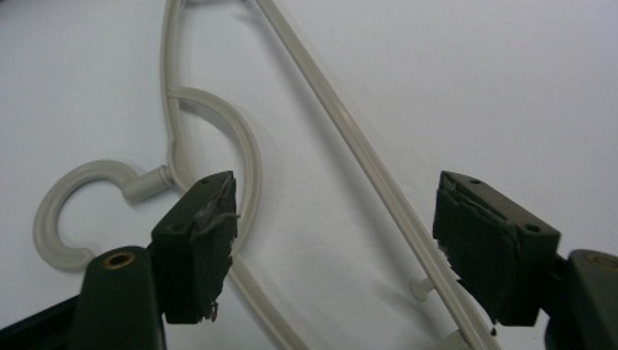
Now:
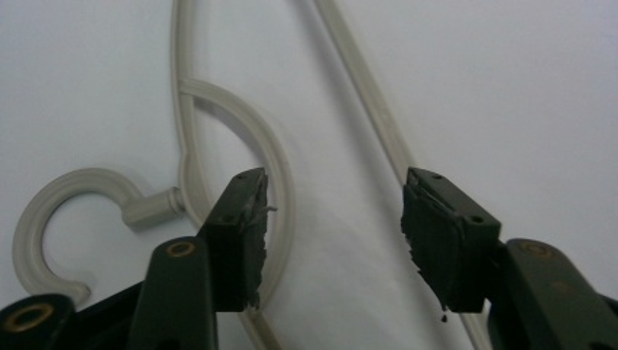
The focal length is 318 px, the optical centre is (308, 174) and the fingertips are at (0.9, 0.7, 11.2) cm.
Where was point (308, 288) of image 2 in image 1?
[279, 237]
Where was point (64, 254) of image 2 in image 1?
[74, 228]
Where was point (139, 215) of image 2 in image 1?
[135, 190]
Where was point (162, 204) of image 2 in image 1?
[154, 179]
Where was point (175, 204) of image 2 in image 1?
[166, 178]
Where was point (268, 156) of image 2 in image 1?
[243, 143]
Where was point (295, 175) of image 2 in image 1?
[262, 151]
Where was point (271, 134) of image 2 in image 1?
[244, 123]
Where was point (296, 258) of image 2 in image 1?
[267, 215]
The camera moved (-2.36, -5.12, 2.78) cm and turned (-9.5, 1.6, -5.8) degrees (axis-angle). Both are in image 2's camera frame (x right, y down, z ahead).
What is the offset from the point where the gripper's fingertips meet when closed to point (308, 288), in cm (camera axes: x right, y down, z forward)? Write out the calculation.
Match in image 1: (279, 237)
Lens distortion: small
With the camera's turn undone = (279, 237) rotated by (9.5, -1.6, 5.8) degrees = (267, 180)
Shift in y = 180 - 288 = -108 px
Pixels from centre = 180 - 174 = 6 px
Depth = (focal length * move down - pixels from centre * move ahead) / shift = (318 * (-5.12) - 6 * 2.78) / (-108) = (-1628.16 - 16.68) / (-108) = -1644.84 / (-108) = 15.2 cm
Right of the camera = (x - centre x) * depth / focal length = (308 - 308) * 15.2 / 318 = 0.0 cm
Down from the camera = (y - centre y) * depth / focal length = (288 - 174) * 15.2 / 318 = 5.4 cm
From the fingertips = (right, down, depth) - fingertips = (0.0, 5.4, 15.2) - (0.9, 0.7, 11.2) = (-0.9, 4.7, 4.0) cm
Between the fingers? no
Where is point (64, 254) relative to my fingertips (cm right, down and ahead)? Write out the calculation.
Match in image 1: (74, 228)
Lens distortion: small
With the camera's turn undone = (74, 228) rotated by (9.5, -1.6, 5.8) degrees = (60, 151)
Shift in y = 151 - 254 = -103 px
Pixels from centre = 151 - 174 = -23 px
Depth = (focal length * move down - pixels from centre * move ahead) / shift = (318 * (-5.12) - (-23) * 2.78) / (-103) = (-1628.16 - (-63.94)) / (-103) = -1564.22 / (-103) = 15.2 cm
Right of the camera: about -11.8 cm
Down from the camera: about 3.9 cm
From the fingertips = (right, down, depth) - fingertips = (-11.8, 3.9, 15.2) - (0.9, 0.7, 11.2) = (-12.7, 3.2, 4.0) cm
Between the fingers? no
